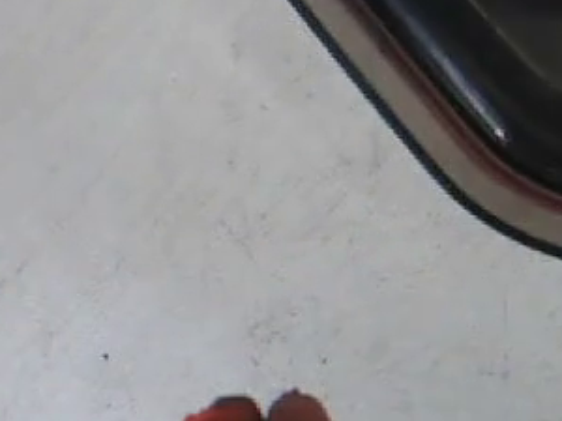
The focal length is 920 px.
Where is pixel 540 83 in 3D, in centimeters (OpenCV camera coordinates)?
(6.0, -2.9, 21.6)

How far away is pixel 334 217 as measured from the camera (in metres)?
0.236

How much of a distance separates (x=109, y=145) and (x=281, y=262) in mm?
57

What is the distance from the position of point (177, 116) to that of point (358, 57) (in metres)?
0.092

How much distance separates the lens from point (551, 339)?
22.8cm

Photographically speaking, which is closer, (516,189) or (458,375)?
(516,189)

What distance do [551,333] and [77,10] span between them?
0.482ft

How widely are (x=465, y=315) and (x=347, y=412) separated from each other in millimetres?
41

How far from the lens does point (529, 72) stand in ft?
0.713

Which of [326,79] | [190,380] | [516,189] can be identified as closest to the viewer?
[516,189]

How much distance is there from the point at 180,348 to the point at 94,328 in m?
0.026

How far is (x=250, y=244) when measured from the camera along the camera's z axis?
24.2 centimetres

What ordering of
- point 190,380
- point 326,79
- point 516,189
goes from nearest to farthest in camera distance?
point 516,189 → point 326,79 → point 190,380

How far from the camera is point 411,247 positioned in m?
0.233

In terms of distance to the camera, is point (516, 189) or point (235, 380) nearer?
point (516, 189)

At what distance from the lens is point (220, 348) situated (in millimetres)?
248

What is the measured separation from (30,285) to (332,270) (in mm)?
87

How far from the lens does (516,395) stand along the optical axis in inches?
9.12

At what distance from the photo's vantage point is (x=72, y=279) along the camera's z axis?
0.839 ft

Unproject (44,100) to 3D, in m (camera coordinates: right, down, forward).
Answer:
(-0.065, -0.030, 0.250)

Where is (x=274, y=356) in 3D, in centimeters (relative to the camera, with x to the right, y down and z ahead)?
(-0.2, 3.9, 24.5)

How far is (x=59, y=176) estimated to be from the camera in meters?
0.252

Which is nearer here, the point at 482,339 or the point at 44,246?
the point at 482,339
